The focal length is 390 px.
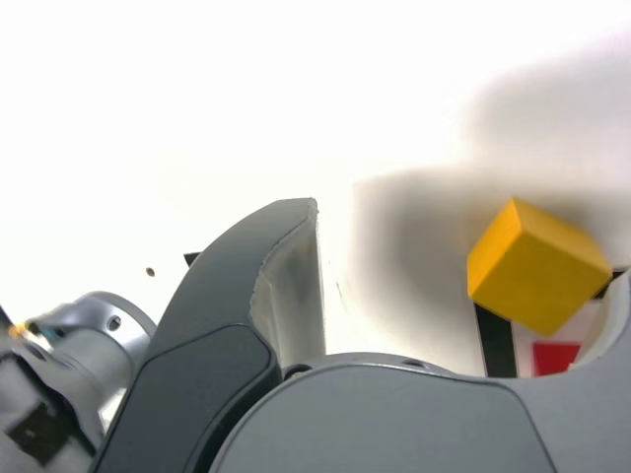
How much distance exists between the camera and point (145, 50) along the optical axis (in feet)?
0.724

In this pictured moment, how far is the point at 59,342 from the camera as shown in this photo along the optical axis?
31.6 cm

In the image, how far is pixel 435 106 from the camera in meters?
0.182

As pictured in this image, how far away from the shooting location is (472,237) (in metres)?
0.204

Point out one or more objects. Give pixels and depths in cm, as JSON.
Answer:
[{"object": "red cube", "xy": [555, 358], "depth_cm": 21.7}, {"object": "yellow cube", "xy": [535, 266], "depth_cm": 15.9}]

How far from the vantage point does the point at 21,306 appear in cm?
39.8

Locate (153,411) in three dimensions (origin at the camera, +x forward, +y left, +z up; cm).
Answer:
(6.2, 2.6, -2.8)

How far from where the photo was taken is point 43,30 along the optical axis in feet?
0.783

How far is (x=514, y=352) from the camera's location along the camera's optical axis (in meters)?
0.226

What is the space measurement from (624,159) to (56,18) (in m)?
0.315

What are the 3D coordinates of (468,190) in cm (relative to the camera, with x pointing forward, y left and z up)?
(19.4, -7.9, 2.4)

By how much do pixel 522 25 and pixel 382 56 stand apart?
5.9cm

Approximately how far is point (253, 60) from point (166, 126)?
0.245 ft

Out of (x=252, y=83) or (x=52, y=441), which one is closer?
(x=252, y=83)

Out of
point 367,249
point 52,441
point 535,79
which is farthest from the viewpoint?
point 52,441

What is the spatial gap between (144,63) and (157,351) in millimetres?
209

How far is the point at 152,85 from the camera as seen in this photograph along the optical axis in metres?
0.229

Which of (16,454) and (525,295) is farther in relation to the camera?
(16,454)
